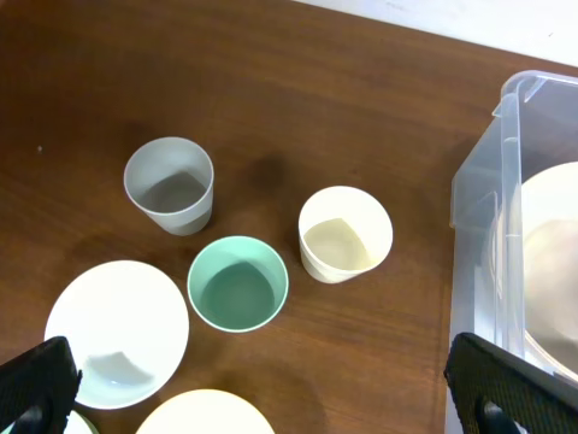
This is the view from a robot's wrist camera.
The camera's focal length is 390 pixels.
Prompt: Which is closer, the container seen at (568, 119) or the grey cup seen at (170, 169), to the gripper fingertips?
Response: the grey cup

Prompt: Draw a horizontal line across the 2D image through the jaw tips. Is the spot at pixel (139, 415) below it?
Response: yep

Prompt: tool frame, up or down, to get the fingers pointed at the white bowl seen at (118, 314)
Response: down

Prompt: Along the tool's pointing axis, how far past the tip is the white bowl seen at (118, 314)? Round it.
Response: 9 in

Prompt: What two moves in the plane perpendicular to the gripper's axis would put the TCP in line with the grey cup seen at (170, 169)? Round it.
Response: 4 in left, then 2 in down

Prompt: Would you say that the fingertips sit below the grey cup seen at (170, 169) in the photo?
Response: yep

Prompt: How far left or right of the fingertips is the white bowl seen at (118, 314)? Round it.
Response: 6 in left

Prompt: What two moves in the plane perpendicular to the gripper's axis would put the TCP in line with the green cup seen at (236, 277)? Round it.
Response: 1 in left, then 6 in down

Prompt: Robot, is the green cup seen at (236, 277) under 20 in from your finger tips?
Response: yep

